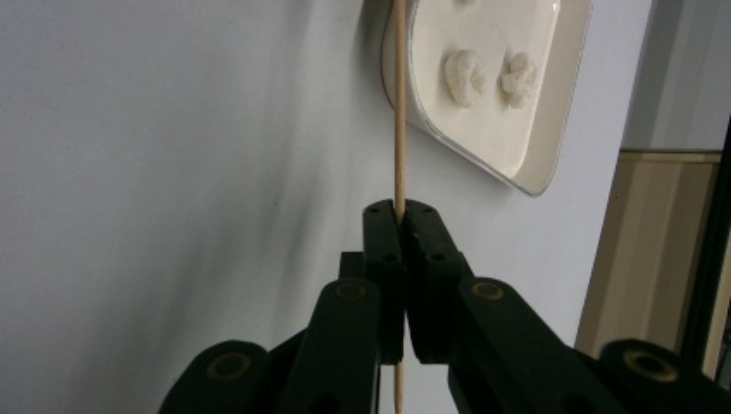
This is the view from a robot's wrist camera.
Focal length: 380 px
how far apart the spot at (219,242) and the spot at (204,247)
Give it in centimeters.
0.4 cm.
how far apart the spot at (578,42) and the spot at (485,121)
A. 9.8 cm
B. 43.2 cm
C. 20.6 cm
A.
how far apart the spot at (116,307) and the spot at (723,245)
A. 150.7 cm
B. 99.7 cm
A.
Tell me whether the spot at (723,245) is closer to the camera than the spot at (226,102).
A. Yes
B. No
B.
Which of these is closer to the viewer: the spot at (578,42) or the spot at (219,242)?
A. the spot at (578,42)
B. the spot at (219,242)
B.
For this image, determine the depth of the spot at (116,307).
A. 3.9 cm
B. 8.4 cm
B.
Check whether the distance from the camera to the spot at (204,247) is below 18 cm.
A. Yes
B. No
A.
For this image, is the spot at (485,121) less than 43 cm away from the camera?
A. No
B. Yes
B.
